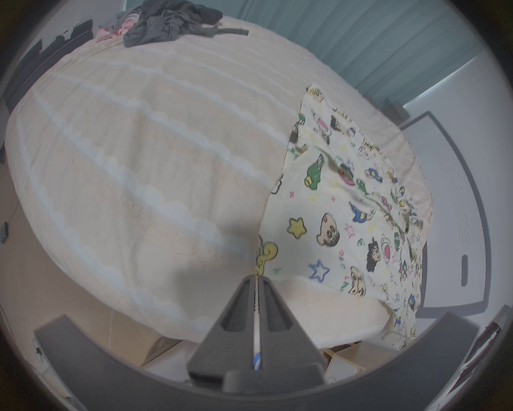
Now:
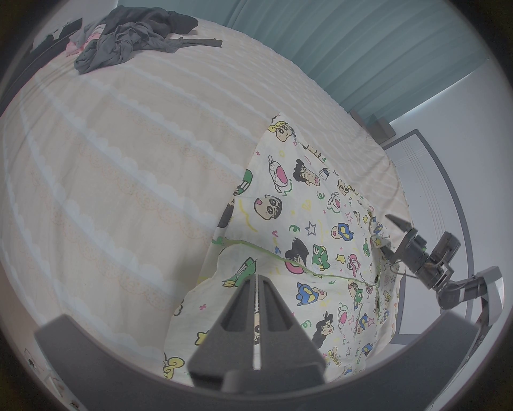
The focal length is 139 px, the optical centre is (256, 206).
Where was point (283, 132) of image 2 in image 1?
[318, 95]
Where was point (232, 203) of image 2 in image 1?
[295, 131]
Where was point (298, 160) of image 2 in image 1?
[332, 116]
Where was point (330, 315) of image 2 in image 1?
[376, 242]
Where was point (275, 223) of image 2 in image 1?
[327, 147]
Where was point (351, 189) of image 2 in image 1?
[375, 148]
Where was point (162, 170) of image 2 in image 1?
[242, 103]
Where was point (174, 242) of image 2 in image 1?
[261, 145]
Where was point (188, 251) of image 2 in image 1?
[272, 152]
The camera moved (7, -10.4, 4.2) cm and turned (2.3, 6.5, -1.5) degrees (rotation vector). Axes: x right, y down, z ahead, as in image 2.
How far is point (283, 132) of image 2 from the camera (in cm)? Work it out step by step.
In image 1: (318, 95)
Lens distortion: too large to triangulate
Estimated depth ≈ 22.9 cm
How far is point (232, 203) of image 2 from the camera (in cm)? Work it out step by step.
In image 1: (295, 131)
Lens distortion: too large to triangulate
Estimated depth ≈ 16.4 cm
